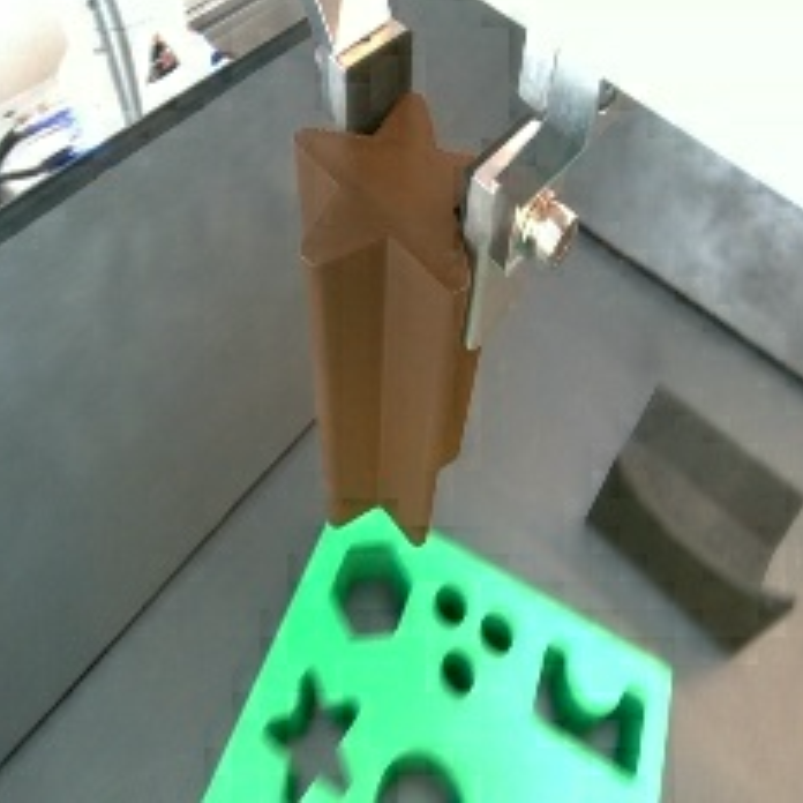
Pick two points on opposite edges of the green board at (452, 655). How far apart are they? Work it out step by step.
True size ≈ 23.8 cm
Edge pixels: (268, 655), (648, 655)
Size in the image = 648 - 268 = 380 px
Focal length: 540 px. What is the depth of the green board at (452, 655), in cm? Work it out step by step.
Distance from the camera = focal length * true size / size in the image = 540 * 23.8 / 380 = 33.8 cm
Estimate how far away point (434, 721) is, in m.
0.319
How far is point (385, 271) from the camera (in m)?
0.130
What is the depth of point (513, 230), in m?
0.112
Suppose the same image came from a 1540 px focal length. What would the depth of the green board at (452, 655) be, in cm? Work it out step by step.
Distance from the camera = focal length * true size / size in the image = 1540 * 23.8 / 380 = 96.5 cm
